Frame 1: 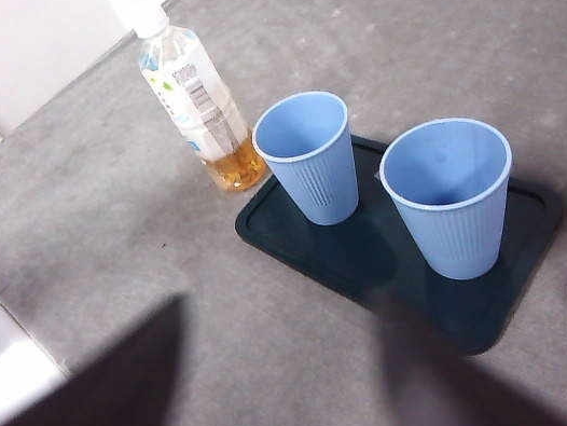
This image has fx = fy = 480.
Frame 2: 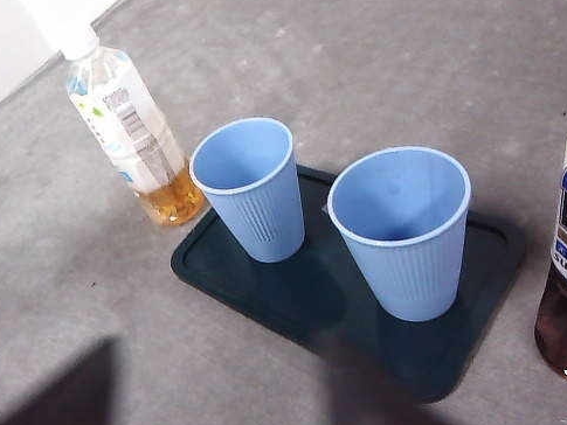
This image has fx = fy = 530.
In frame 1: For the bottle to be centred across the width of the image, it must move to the right.
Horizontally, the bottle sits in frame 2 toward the left.
